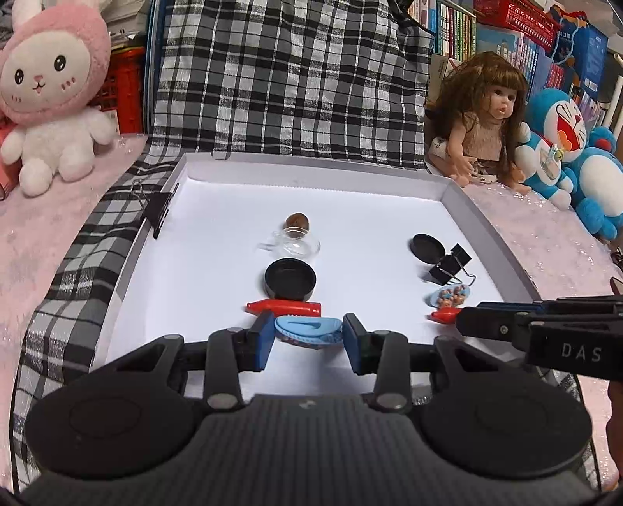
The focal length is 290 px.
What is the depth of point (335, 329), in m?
0.16
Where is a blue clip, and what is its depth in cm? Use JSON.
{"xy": [314, 331], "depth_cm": 15.6}
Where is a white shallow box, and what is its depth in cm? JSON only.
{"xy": [189, 283], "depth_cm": 18.4}
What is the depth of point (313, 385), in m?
0.15
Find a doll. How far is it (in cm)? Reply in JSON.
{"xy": [477, 115], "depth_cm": 36.8}
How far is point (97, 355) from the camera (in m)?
0.10
